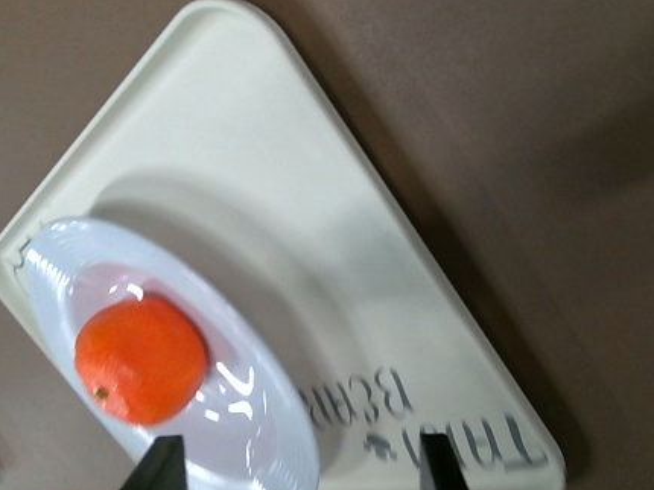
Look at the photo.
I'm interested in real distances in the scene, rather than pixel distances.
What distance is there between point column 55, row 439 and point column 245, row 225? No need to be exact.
approximately 49 centimeters
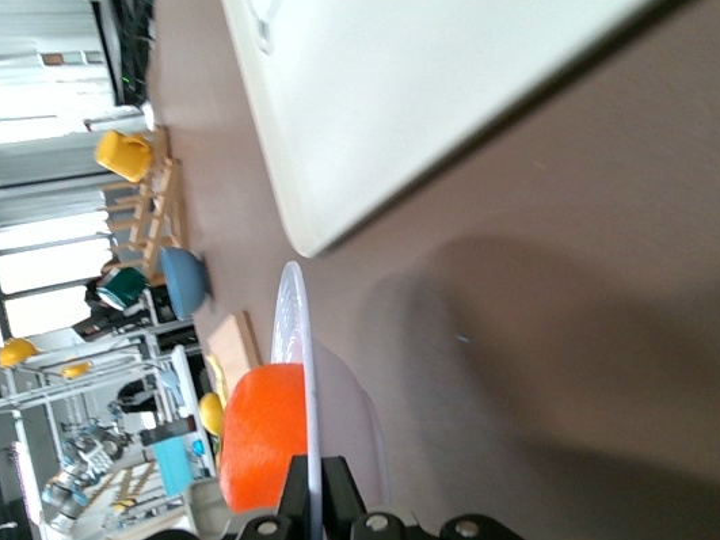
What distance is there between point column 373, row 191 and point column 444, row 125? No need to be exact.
approximately 7 centimeters
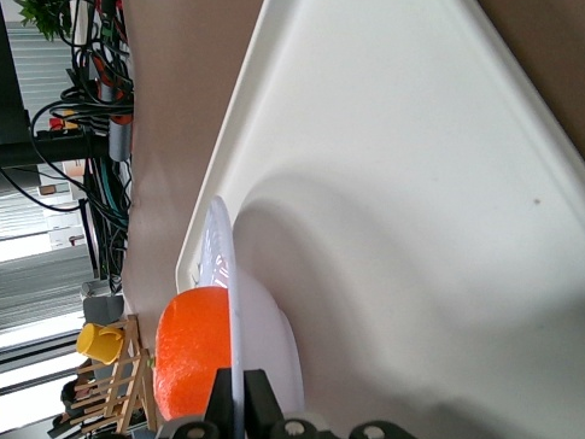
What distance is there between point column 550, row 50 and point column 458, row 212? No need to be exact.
approximately 4 centimeters
